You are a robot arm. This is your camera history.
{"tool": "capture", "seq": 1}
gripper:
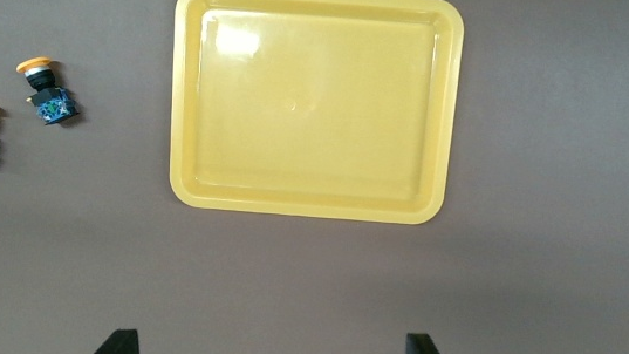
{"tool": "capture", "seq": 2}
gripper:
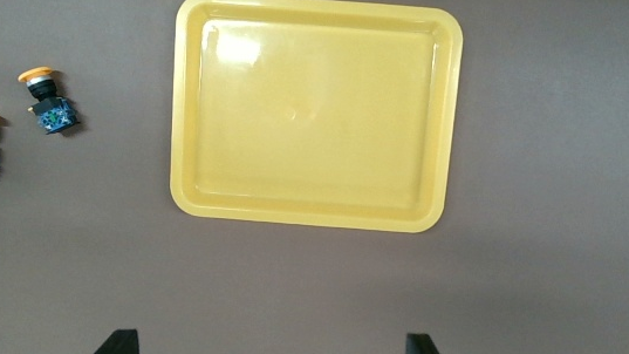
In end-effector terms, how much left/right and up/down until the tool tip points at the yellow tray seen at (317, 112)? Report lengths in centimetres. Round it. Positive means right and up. (3, 9)
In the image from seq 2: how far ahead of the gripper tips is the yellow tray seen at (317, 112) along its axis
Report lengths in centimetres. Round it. 41
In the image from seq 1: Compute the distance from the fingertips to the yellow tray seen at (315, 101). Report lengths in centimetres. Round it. 43
